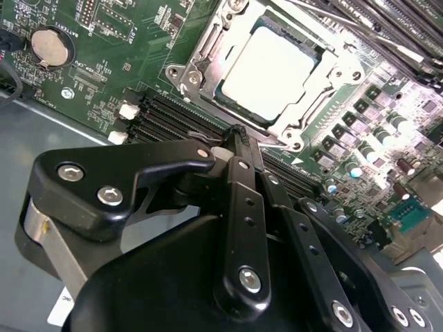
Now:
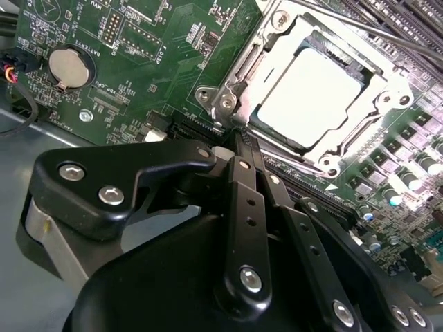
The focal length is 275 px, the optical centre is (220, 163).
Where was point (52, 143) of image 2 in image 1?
[37, 119]
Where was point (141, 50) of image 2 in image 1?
[115, 31]
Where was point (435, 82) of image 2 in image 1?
[383, 59]
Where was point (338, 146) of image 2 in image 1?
[300, 121]
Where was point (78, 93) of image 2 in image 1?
[60, 71]
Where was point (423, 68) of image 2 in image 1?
[370, 46]
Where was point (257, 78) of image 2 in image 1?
[219, 55]
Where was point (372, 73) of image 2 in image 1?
[324, 50]
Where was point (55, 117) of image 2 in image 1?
[40, 95]
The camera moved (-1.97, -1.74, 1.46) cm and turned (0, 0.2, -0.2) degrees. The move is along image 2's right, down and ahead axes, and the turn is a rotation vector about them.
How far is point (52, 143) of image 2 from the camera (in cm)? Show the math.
Match in image 1: (37, 119)
Lens distortion: small
With the camera's turn undone = (37, 119) rotated by (0, -0.2, 0.2) degrees = (36, 118)
Disparity in y = 118 - 143 = -25 px
Pixels from centre = 118 - 163 = -45 px
Depth = (focal length * move down - pixels from centre * move ahead) / disparity = (275 * (-1.74) - (-45) * 1.46) / (-25) = (-478.5 - (-65.7)) / (-25) = -412.8 / (-25) = 16.5 cm
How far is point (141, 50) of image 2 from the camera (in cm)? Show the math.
Match in image 1: (115, 31)
Lens distortion: small
With the camera's turn undone = (115, 31) rotated by (0, -0.2, 0.2) degrees = (114, 30)
Disparity in x = 114 - 141 = -27 px
Pixels from centre = 114 - 220 = -106 px
Depth = (focal length * move right - pixels from centre * move ahead) / disparity = (275 * (-1.97) - (-106) * 1.46) / (-27) = (-541.75 - (-154.76)) / (-27) = -386.99 / (-27) = 14.3 cm
